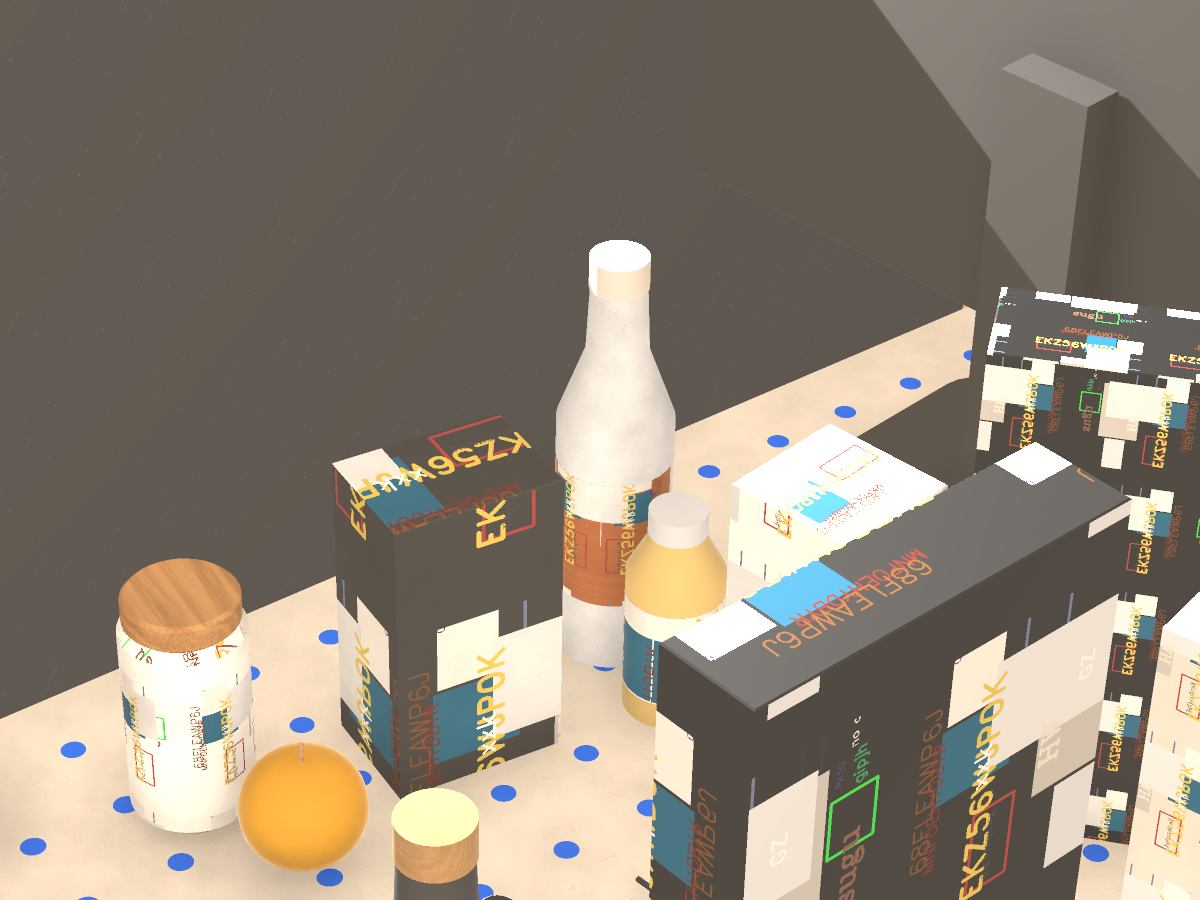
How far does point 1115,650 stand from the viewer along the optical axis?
57.17 inches

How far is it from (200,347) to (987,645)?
2.301 feet

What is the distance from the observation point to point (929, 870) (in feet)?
4.131

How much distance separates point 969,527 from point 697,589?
0.336 m

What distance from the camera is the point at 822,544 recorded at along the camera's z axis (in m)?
1.405

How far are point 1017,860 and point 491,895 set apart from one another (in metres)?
0.279

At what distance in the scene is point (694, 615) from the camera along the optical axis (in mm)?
1541

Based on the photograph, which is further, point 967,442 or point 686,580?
point 967,442

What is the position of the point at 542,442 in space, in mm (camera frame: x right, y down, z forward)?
(-37, -5, 2005)

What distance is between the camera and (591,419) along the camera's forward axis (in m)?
1.541

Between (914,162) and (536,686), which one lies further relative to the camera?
(914,162)

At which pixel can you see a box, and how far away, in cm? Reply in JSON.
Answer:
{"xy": [449, 602], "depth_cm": 148.1}

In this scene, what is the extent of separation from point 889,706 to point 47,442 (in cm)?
71.1

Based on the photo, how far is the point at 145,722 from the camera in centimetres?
146.8

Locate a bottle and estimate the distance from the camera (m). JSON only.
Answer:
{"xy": [667, 592], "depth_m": 1.534}

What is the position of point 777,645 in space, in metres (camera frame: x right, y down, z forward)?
(0.065, 0.072, 1.153)

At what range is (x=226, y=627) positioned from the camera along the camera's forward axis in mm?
1448

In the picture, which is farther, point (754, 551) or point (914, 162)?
point (914, 162)

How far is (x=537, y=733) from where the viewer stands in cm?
155.8
